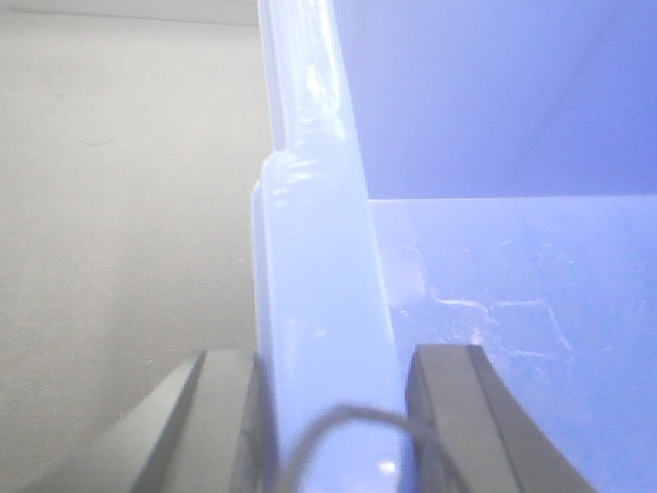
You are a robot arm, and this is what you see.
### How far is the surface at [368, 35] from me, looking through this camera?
approx. 24.4 cm

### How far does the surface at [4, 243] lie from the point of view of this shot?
approx. 54.8 cm

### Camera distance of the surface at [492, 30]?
approx. 24.9 cm

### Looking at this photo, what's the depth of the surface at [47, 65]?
approx. 73.5 cm

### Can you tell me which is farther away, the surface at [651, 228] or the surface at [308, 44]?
the surface at [651, 228]

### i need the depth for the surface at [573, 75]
approx. 27.6 cm

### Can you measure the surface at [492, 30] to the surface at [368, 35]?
approx. 5.2 cm

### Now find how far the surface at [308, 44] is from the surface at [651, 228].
approx. 28.8 cm

